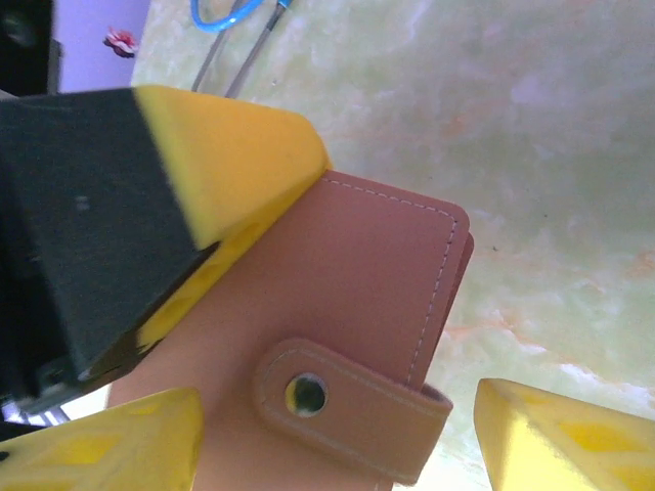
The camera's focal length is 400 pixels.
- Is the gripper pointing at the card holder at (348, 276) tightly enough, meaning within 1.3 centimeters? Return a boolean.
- false
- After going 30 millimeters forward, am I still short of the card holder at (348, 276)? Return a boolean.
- false
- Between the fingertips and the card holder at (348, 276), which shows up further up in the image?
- the card holder at (348, 276)
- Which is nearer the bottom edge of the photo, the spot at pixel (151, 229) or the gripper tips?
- the gripper tips
